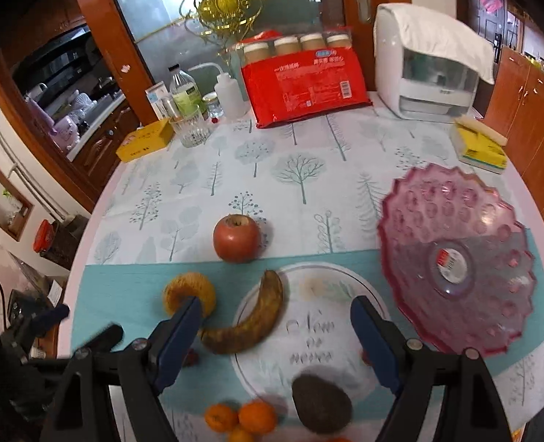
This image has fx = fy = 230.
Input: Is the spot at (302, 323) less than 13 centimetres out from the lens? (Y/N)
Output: N
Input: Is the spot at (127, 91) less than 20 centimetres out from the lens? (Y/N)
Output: N
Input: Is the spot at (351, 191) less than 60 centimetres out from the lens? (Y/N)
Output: Y
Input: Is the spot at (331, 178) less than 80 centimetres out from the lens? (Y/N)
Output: Y
